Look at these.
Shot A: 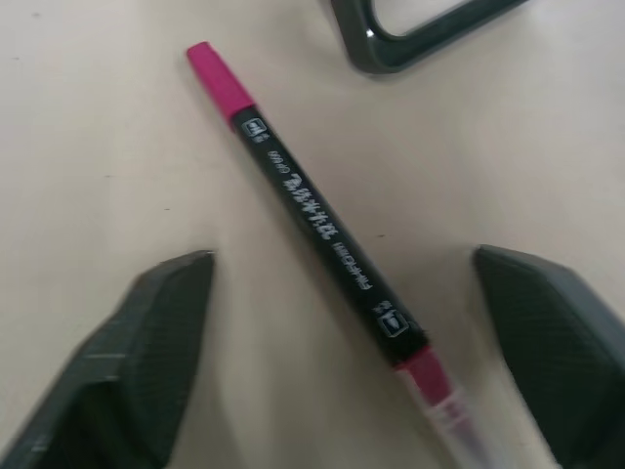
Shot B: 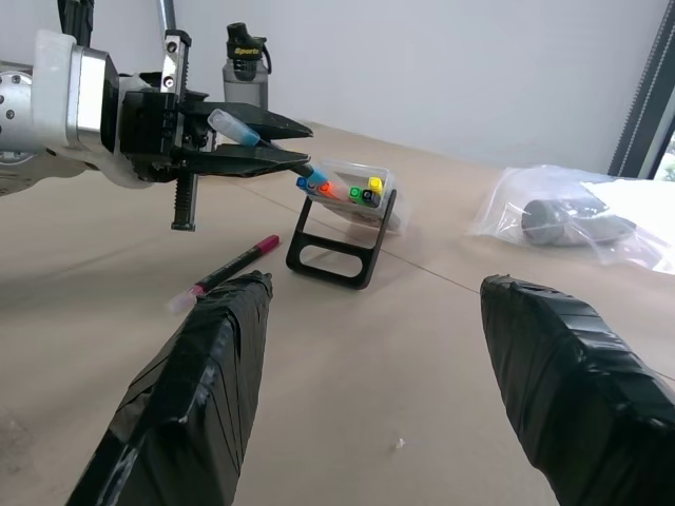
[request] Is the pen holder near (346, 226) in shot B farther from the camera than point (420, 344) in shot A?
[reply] Yep.
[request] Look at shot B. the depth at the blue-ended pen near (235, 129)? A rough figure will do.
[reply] 9 inches.
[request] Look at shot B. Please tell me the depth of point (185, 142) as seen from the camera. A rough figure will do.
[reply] 10 inches.
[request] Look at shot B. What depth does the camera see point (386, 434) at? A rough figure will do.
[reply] 9 inches.
